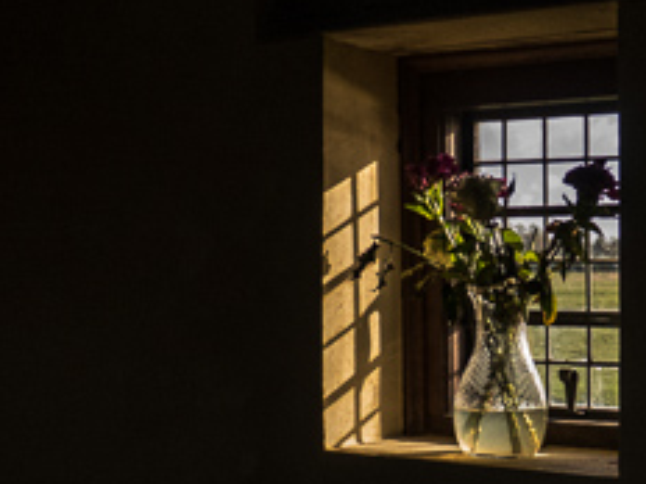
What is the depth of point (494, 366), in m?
2.85
